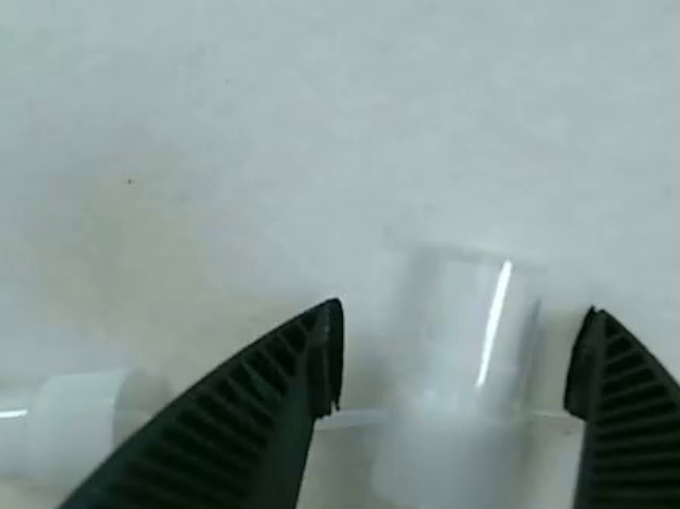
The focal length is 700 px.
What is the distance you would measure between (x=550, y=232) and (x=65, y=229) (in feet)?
0.318

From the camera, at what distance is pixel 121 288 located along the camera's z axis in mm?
147

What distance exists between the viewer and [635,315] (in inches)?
4.72

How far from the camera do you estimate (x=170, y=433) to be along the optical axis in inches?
3.83

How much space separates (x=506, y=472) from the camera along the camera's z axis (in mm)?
126

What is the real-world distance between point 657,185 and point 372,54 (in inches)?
2.17

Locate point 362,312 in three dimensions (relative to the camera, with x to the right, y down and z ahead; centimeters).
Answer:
(0.4, 1.1, 13.4)

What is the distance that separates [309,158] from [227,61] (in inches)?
0.96

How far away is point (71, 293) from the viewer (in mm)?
151

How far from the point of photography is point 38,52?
14.6 cm

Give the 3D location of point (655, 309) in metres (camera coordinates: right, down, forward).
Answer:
(0.054, 0.009, 0.119)

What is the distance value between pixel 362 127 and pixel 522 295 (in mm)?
42

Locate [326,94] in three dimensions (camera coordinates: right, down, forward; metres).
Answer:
(-0.002, -0.030, 0.131)

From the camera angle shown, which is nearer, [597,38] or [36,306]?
[597,38]

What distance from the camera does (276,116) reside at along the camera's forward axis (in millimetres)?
135

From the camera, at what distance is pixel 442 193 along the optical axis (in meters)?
0.127

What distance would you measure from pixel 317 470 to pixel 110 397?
1.66 inches

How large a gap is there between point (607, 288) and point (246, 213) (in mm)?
68

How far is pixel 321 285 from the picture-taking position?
5.34 inches
